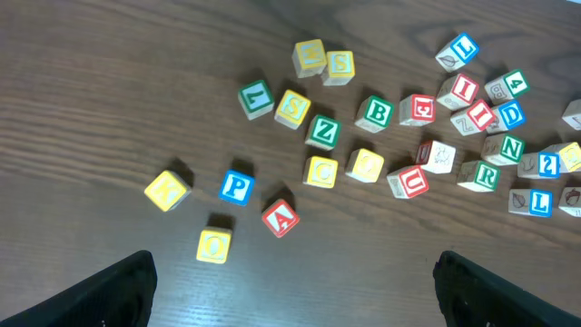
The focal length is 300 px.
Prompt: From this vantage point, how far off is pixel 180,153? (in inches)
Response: 13.0 inches.

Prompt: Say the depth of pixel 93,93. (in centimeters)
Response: 32.2 centimeters.

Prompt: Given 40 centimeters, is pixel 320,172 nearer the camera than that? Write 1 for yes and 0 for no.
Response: 1

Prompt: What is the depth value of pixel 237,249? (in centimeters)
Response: 32.9 centimeters.

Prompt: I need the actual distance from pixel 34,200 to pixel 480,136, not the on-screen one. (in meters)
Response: 0.527 meters.

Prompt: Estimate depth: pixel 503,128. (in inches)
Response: 14.3 inches.

